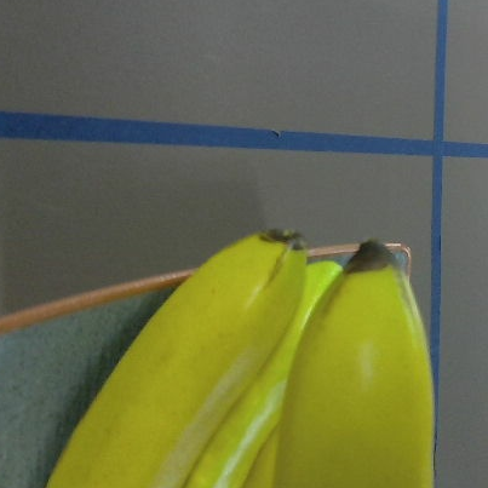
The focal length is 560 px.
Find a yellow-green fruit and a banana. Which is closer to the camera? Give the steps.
Yellow-green fruit: at (216, 481), depth ~ 18.6 cm
Banana: at (130, 454), depth ~ 16.4 cm
Depths: 16.4 < 18.6
Answer: banana
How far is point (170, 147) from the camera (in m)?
0.261
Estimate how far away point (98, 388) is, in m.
0.198
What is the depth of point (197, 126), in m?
0.269
